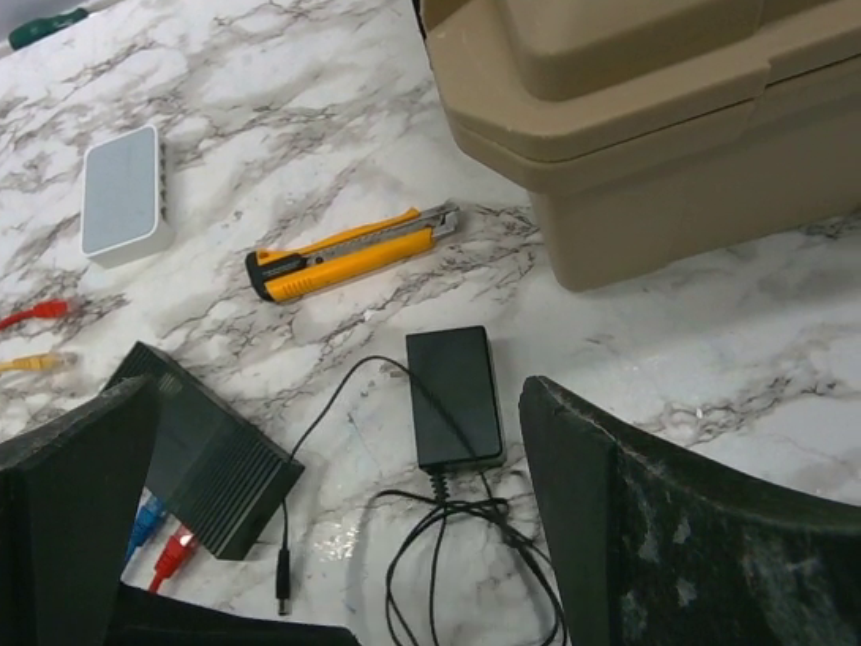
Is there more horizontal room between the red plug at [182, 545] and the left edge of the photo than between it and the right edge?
no
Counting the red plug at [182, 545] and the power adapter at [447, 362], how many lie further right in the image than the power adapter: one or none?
none
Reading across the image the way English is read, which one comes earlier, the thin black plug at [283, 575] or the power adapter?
the thin black plug
